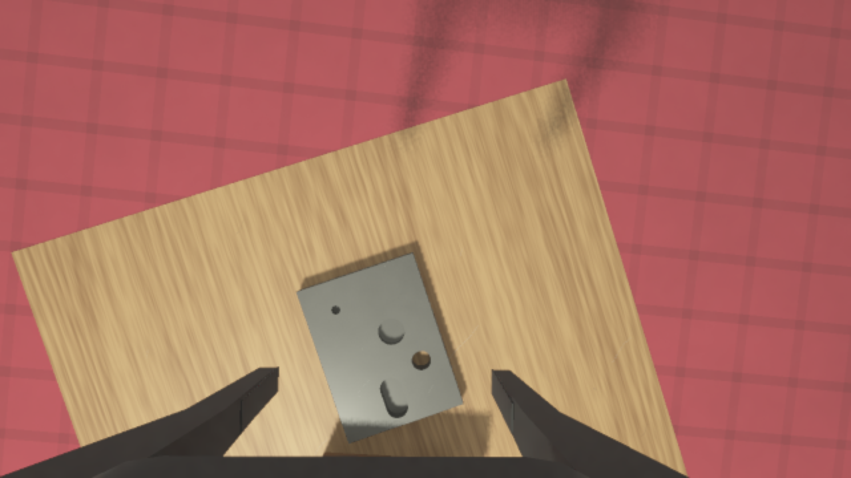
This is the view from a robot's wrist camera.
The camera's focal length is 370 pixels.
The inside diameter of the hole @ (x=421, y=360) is 1.4 centimeters.
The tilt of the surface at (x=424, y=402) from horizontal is 0°.
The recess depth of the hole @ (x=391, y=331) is 0.5 centimeters.
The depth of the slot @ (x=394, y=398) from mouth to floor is 0.7 centimeters.
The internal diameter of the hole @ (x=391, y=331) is 1.9 centimeters.
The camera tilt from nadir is 2°.
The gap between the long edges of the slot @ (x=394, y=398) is 1.6 centimeters.
